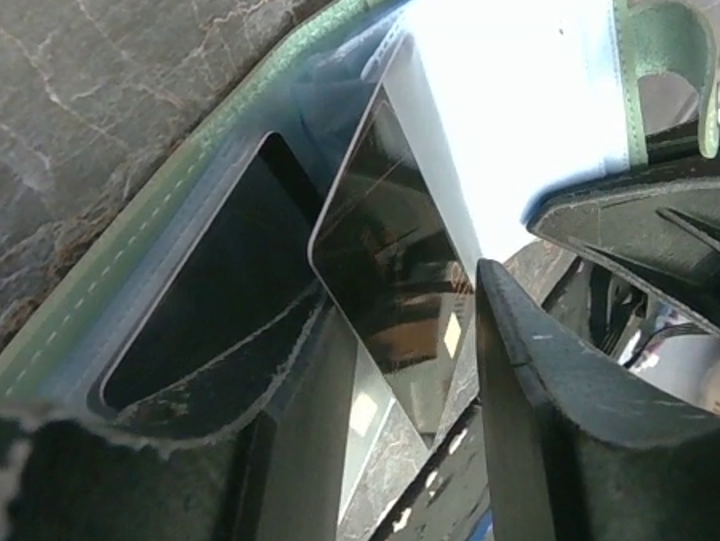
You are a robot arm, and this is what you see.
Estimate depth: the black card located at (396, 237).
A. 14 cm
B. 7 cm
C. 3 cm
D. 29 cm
A
